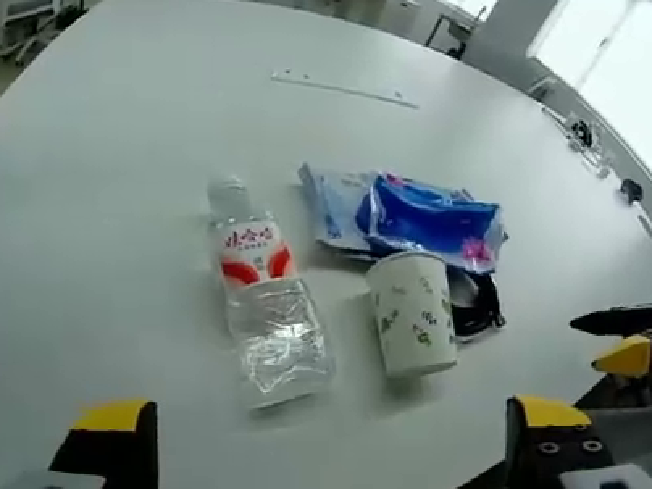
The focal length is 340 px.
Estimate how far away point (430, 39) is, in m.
2.667
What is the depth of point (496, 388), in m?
0.273
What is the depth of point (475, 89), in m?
0.908
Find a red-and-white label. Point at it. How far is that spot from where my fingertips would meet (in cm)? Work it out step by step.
Where the fingertips would meet: pixel (325, 385), depth: about 12.4 cm
Red-and-white label: pixel (254, 254), depth: about 20.9 cm
Forward = object depth - fingertip depth = 20.9 - 12.4 = 8.5 cm
Right of the fingertips: about -4.6 cm
Down from the fingertips: about -5.1 cm
Distance = sqrt(forward^2 + right^2 + down^2) = sqrt(8.5^2 + (-4.6)^2 + (-5.1)^2) = 10.9 cm
